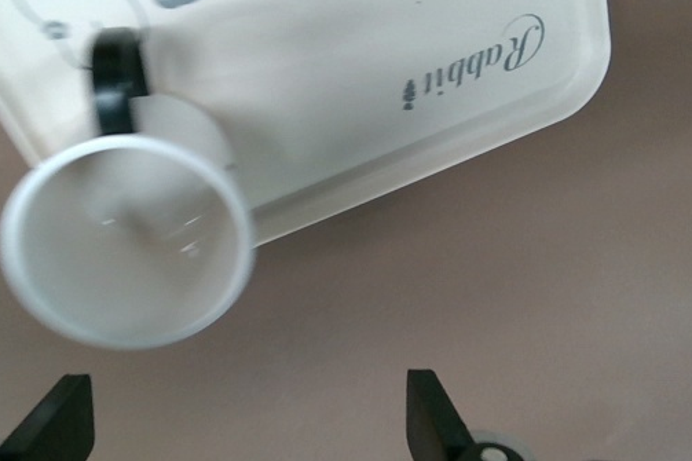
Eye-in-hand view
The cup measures 8.8 centimetres across.
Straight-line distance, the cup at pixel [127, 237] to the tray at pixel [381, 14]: 17.7 centimetres.
